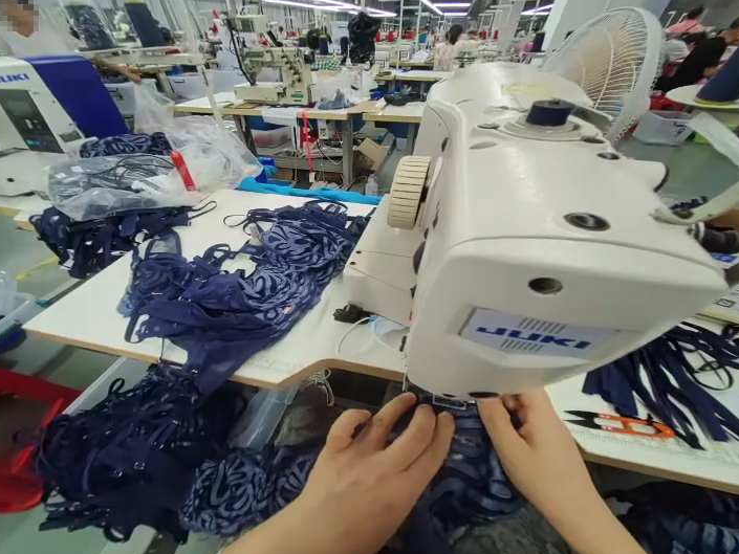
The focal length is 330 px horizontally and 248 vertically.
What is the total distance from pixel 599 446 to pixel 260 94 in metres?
2.39

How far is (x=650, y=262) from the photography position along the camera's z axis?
101 mm

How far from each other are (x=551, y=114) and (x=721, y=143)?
2.009 ft

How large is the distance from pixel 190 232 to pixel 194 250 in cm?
8.9

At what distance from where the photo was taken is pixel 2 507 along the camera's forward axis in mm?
911

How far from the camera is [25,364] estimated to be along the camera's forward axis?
121.0cm

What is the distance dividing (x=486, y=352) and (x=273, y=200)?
0.75 meters

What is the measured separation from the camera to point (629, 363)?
472 millimetres

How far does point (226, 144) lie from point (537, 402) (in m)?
1.09

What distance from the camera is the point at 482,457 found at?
275 millimetres

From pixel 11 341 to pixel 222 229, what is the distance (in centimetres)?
119.2

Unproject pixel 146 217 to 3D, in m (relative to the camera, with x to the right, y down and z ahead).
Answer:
(-0.474, -0.169, 0.666)

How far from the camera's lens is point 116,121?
1.04 metres

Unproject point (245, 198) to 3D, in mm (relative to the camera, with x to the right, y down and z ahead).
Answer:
(-304, -254, 777)

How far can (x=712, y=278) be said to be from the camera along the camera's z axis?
0.10m

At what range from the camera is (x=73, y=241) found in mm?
682

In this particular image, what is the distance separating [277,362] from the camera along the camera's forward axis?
17.77 inches

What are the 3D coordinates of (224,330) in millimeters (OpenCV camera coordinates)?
(-191, 92, 421)
